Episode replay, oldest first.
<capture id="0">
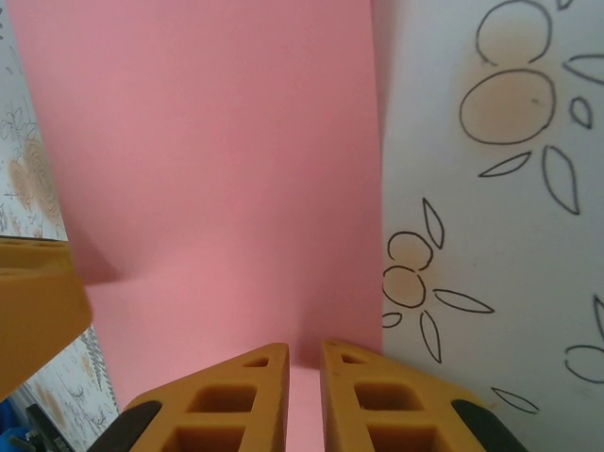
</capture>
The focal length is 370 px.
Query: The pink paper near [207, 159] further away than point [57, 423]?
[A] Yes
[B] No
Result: [B] No
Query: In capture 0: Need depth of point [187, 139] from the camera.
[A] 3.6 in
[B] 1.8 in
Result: [A] 3.6 in
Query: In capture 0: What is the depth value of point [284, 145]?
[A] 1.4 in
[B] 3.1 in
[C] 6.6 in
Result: [B] 3.1 in
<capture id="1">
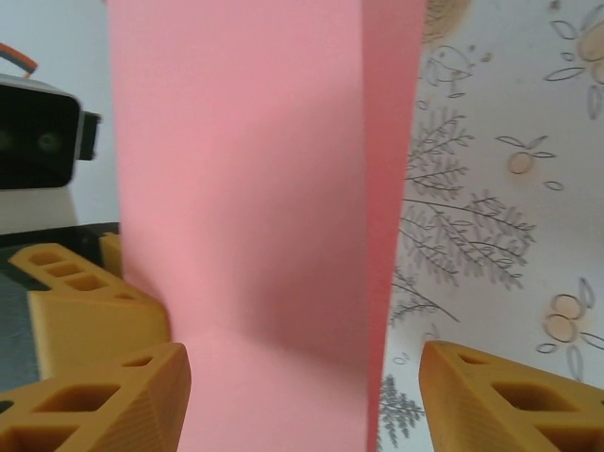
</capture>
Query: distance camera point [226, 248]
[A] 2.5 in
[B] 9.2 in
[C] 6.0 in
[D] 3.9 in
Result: [D] 3.9 in
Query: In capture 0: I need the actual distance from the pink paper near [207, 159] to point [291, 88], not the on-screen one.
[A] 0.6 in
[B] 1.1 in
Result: [B] 1.1 in
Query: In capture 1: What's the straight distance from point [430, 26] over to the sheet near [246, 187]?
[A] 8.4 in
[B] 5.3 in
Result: [B] 5.3 in
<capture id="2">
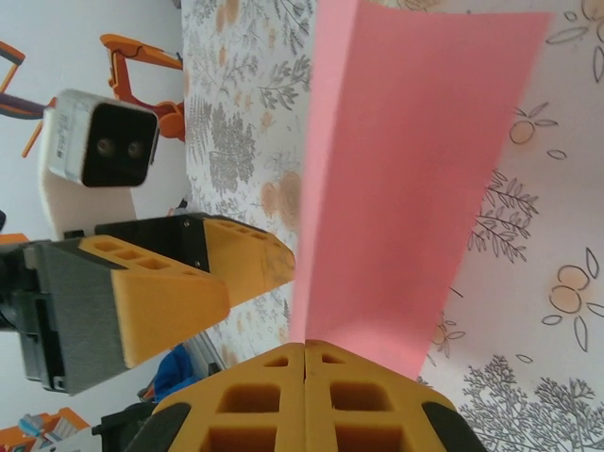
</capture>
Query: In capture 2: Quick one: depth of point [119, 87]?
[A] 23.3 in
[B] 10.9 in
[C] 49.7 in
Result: [A] 23.3 in
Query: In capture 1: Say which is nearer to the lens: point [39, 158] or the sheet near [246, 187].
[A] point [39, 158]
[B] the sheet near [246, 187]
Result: [B] the sheet near [246, 187]
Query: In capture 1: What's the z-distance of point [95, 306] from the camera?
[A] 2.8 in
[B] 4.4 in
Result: [B] 4.4 in
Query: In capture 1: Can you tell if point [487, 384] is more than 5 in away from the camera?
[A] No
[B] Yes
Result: [A] No
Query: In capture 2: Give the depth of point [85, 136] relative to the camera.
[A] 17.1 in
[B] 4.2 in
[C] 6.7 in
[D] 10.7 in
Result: [C] 6.7 in
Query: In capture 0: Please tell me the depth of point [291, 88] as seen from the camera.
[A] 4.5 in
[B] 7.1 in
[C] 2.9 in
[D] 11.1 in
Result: [C] 2.9 in
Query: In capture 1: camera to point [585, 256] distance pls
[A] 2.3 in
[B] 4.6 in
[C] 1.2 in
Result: [B] 4.6 in
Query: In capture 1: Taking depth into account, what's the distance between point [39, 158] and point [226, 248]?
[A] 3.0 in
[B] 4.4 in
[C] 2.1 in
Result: [B] 4.4 in
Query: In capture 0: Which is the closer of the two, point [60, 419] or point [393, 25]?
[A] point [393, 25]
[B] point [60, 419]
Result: [A] point [393, 25]
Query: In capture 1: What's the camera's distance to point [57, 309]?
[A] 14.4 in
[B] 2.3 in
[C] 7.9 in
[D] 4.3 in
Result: [D] 4.3 in
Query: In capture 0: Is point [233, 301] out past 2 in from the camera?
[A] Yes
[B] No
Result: [A] Yes
